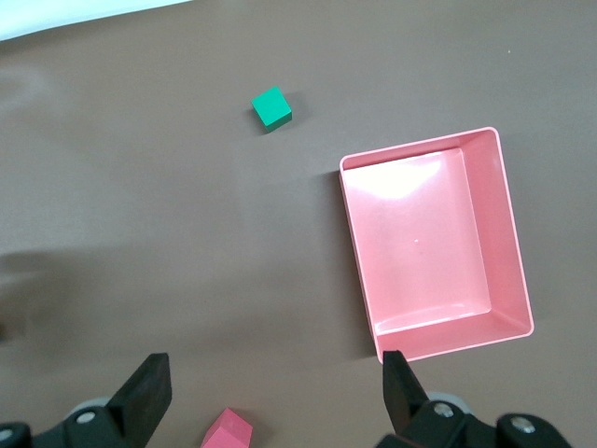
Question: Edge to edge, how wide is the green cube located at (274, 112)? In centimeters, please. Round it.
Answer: 5 centimeters or so.

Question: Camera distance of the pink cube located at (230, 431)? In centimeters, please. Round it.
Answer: Maybe 59 centimeters.

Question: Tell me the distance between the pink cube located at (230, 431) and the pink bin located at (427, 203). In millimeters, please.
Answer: 511 millimeters or so.

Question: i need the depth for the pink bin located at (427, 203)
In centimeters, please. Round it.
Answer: Roughly 64 centimeters from the viewpoint.

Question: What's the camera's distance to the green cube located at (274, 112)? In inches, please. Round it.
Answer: It's 23 inches away.

